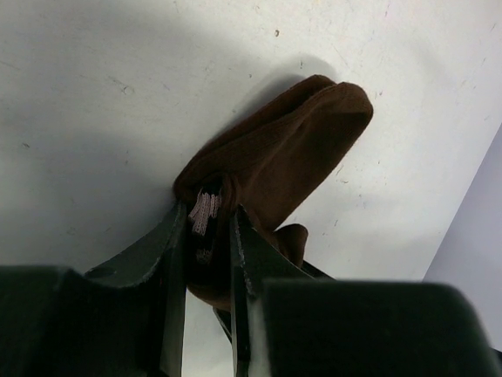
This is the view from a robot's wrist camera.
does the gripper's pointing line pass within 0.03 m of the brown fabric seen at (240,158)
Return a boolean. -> True
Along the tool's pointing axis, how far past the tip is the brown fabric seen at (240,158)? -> 0.017 m.
